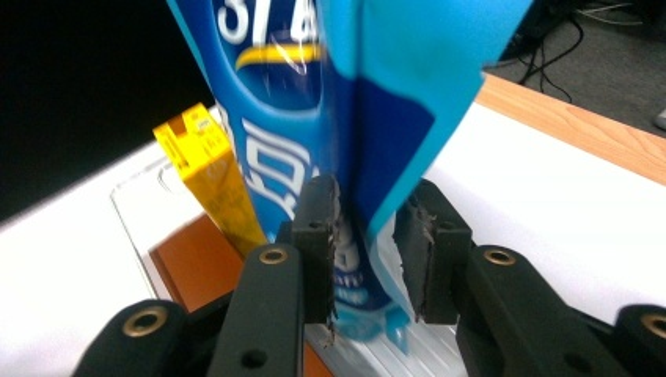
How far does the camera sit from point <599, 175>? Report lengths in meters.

Roughly 0.285m from the viewpoint.

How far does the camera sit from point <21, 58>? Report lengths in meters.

Roughly 0.746m from the viewpoint.

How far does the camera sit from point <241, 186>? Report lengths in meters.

Roughly 0.238m from the viewpoint.

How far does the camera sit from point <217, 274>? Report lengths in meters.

Roughly 0.219m from the viewpoint.

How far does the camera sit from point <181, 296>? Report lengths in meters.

Roughly 0.213m from the viewpoint.

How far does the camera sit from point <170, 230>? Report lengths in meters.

Roughly 0.329m from the viewpoint.

